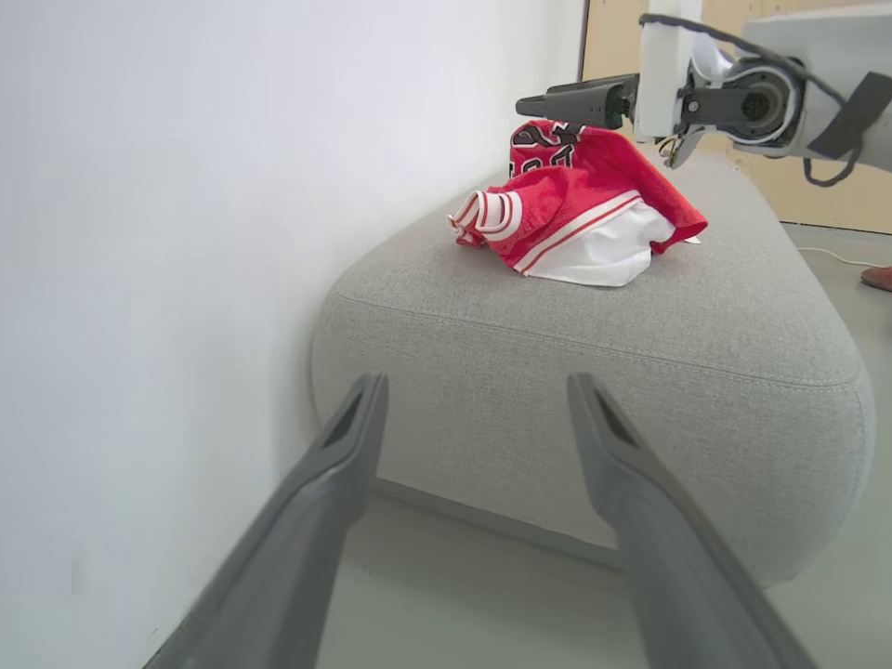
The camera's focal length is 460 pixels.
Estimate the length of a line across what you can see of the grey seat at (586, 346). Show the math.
True size ≈ 51.4 cm
Opposite edges: (323, 307), (870, 390)
Size in the image = sqrt((870 - 323)^2 + (390 - 307)^2) = 553 px
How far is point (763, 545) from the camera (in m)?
0.405
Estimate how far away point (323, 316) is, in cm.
49.9
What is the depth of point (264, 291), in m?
0.494
